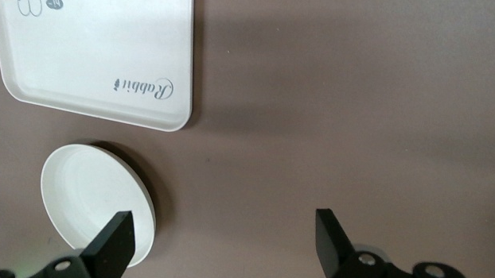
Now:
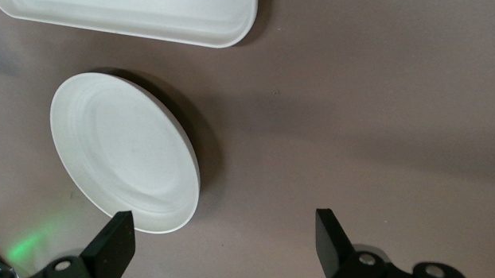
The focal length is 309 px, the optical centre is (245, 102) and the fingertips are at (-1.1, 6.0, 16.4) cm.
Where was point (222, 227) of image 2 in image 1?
[173, 261]
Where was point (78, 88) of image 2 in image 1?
[65, 155]
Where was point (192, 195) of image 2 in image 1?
[149, 235]
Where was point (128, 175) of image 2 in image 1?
[100, 221]
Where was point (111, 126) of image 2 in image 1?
[88, 183]
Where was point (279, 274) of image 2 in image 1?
out of view
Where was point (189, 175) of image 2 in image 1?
[148, 220]
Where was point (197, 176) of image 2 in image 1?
[153, 220]
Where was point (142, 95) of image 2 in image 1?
[114, 160]
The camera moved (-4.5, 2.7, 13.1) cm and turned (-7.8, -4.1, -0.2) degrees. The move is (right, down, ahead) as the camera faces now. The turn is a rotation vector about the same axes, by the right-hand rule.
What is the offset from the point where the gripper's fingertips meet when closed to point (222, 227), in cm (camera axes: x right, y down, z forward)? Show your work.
Match in image 1: (173, 261)
Lens distortion: small
Corrected for the turn = (173, 261) rotated by (7.8, 4.1, 0.2) degrees = (199, 209)
Disparity in x = 199 - 222 = -23 px
Pixels from centre = 199 - 245 = -46 px
Depth = (focal length * move right - pixels from centre * move ahead) / disparity = (309 * (-4.5) - (-46) * 13.1) / (-23) = (-1390.5 - (-602.6)) / (-23) = -787.9 / (-23) = 34.3 cm
Right of the camera = (x - centre x) * depth / focal length = (222 - 245) * 34.3 / 309 = -2.6 cm
Down from the camera = (y - centre y) * depth / focal length = (227 - 102) * 34.3 / 309 = 13.9 cm
From the fingertips = (right, down, depth) - fingertips = (-2.6, 13.9, 34.3) - (-1.1, 6.0, 16.4) = (-1.5, 7.9, 17.9) cm
Between the fingers? no
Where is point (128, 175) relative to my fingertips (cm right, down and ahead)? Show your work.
Match in image 1: (100, 221)
Lens distortion: small
Corrected for the turn = (100, 221) rotated by (7.8, 4.1, 0.2) degrees = (131, 172)
Disparity in x = 131 - 128 = 3 px, too small to triangulate
Depth: about 38.2 cm
Right of the camera: about -14.6 cm
Down from the camera: about 9.1 cm
From the fingertips = (right, down, depth) - fingertips = (-14.6, 9.1, 38.2) - (-1.1, 6.0, 16.4) = (-13.5, 3.1, 21.8) cm
Between the fingers? no
